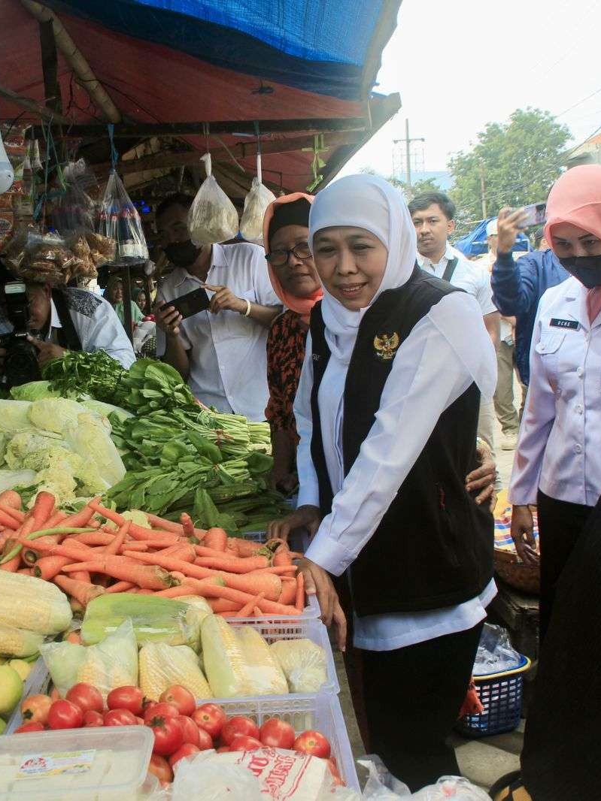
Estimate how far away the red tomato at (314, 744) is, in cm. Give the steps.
Endpoints: (294, 740), (331, 749)
Real span: about 8.0 cm
Apparent span = sqrt((331 - 294)^2 + (749 - 740)^2) = 38 px
Focal length: about 760 px
Depth = focal length * real span / apparent span = 760 * 8.0 / 38 = 160.0 cm
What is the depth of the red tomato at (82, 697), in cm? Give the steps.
Endpoints: (71, 687), (104, 709)
Real span: about 8.9 cm
Apparent span = sqrt((104 - 71)^2 + (709 - 687)^2) = 40 px
Depth = focal length * real span / apparent span = 760 * 8.9 / 40 = 169.1 cm
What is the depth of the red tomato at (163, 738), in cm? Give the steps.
Endpoints: (165, 716), (165, 756)
Real span: about 8.3 cm
Apparent span = 756 - 716 = 40 px
Depth = focal length * real span / apparent span = 760 * 8.3 / 40 = 157.7 cm
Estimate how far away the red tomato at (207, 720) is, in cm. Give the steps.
Endpoints: (196, 707), (223, 728)
Real span: about 7.6 cm
Apparent span = sqrt((223 - 196)^2 + (728 - 707)^2) = 34 px
Depth = focal length * real span / apparent span = 760 * 7.6 / 34 = 169.9 cm
